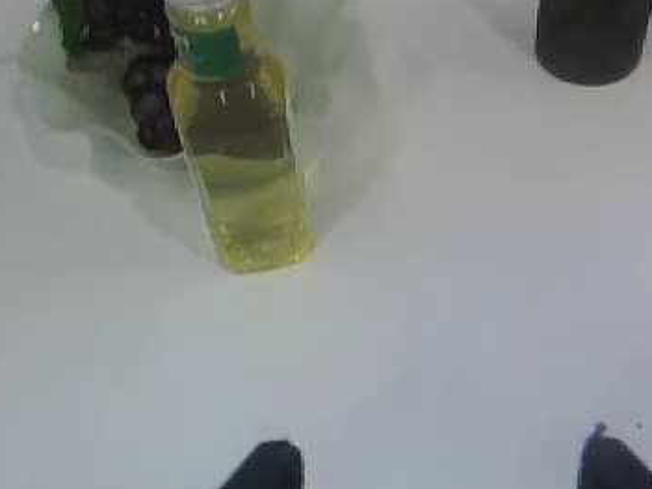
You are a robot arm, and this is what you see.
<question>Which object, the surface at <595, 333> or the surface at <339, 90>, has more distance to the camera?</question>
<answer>the surface at <339, 90></answer>
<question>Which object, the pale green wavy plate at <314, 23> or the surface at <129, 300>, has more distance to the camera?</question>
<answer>the pale green wavy plate at <314, 23></answer>
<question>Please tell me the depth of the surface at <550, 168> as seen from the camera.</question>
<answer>approx. 60.4 centimeters</answer>
